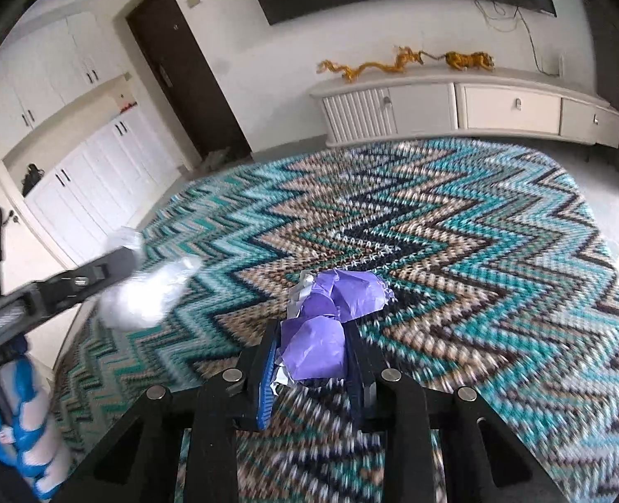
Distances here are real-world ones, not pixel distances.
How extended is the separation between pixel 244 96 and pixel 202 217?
1.356 metres

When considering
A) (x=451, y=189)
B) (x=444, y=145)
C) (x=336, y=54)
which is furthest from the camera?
(x=336, y=54)

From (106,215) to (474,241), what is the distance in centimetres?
229.8

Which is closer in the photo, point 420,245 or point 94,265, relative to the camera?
point 94,265

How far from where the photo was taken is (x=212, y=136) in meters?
2.166

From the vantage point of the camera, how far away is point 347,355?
0.092m

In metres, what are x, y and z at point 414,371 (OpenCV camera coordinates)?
(0.052, 0.059, 0.109)

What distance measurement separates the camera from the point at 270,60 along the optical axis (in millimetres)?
1078

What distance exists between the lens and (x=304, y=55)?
1.025m

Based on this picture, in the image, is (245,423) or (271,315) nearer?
(245,423)

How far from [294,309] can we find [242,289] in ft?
0.262

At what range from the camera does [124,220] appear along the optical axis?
5.741 ft

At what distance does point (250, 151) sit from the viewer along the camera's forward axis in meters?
1.752

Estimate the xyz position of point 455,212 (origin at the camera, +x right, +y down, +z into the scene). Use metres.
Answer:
(0.109, -0.030, 0.167)

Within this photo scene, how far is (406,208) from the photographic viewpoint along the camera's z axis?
0.615 ft

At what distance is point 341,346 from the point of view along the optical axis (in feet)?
0.303

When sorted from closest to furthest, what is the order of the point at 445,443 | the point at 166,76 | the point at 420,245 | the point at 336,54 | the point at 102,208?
the point at 445,443
the point at 420,245
the point at 336,54
the point at 102,208
the point at 166,76

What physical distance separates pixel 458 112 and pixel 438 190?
102.5cm

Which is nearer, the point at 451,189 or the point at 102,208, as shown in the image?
the point at 451,189

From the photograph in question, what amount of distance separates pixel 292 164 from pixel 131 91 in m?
2.603

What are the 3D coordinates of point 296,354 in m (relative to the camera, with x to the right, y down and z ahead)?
(-0.005, 0.038, 0.089)

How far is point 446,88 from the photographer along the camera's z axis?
78.5cm

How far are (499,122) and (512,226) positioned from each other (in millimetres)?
1131
